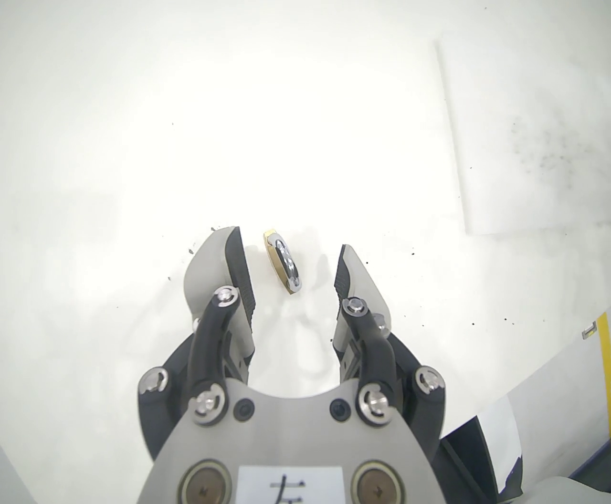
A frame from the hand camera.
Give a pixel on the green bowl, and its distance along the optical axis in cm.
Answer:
Not found.
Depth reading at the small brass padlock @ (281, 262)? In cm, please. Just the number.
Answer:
15.5
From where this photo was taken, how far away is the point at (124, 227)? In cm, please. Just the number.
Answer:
16.7
